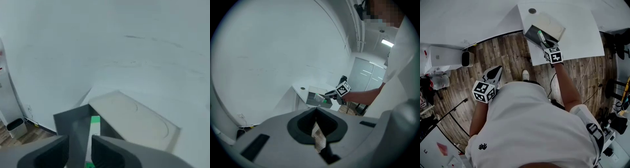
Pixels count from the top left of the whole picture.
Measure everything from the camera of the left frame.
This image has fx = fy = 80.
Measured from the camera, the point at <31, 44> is 466 mm away.
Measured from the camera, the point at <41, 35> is 443 mm away.
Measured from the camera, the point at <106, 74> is 482 mm away.
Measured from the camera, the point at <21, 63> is 530 mm away.
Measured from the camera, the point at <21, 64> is 534 mm away.
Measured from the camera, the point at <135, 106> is 240 mm away.
